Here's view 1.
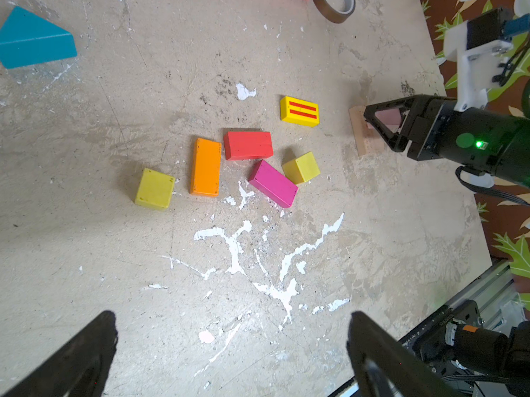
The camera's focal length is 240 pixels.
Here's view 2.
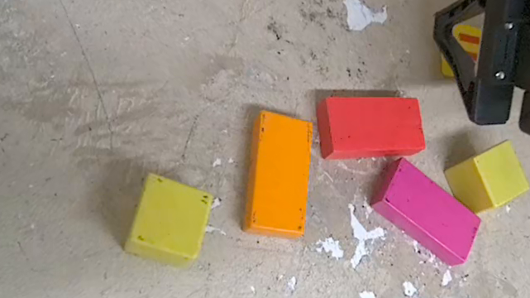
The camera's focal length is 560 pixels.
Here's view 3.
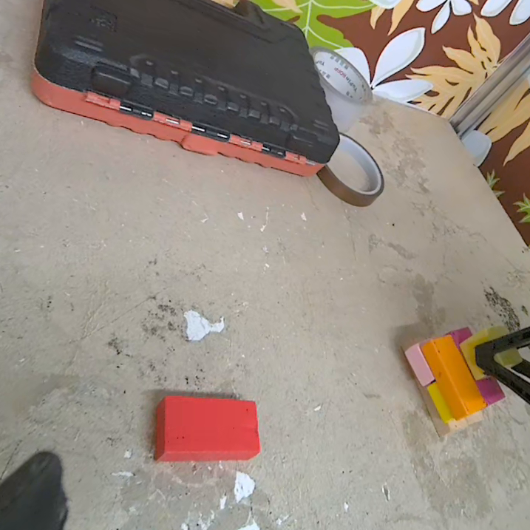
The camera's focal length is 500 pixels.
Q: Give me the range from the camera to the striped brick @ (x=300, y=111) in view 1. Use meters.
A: 0.327
